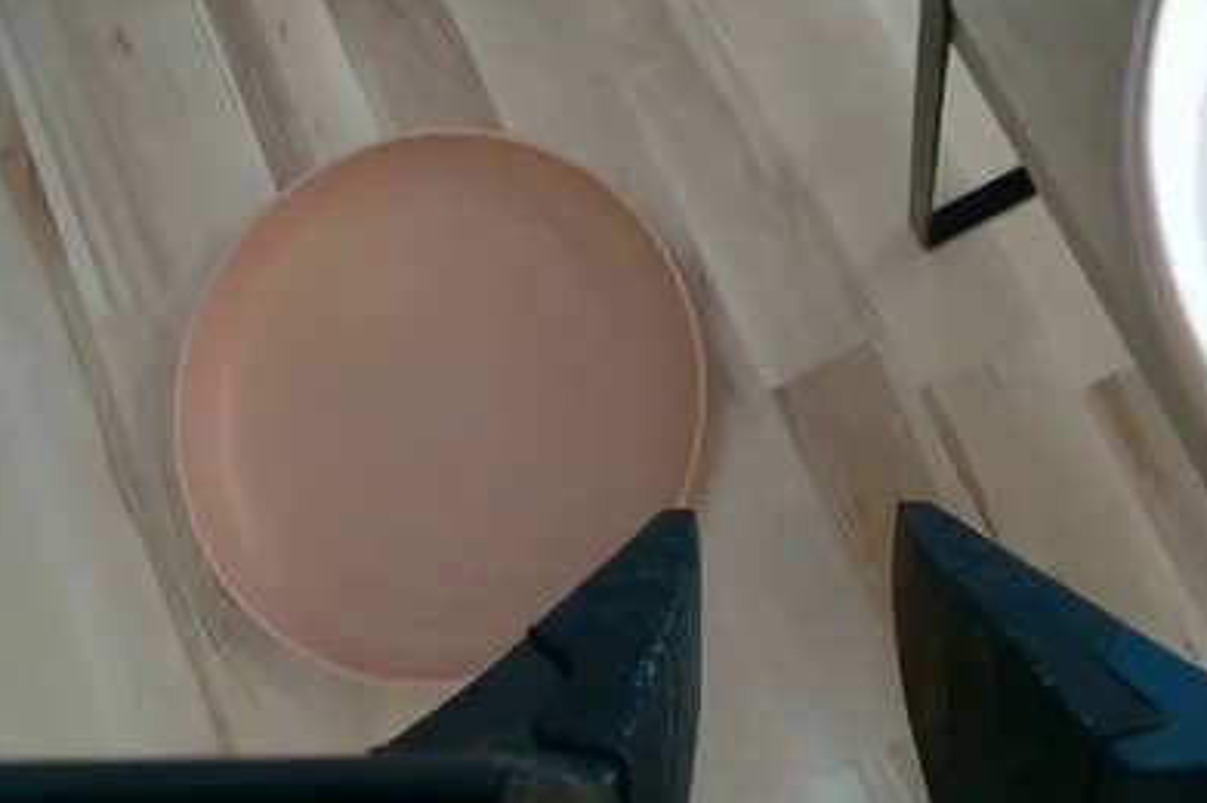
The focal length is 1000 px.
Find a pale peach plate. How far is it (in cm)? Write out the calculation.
Location: (442, 372)
Edges: (216, 571), (639, 219)
Apparent span = sqrt((639 - 216)**2 + (571 - 219)**2) = 550 px
Real span ~ 19.4 cm
Depth = focal length * real span / apparent span = 1000 * 19.4 / 550 = 35.3 cm
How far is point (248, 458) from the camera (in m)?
0.363
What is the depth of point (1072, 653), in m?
0.071
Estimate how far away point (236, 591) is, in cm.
34.8
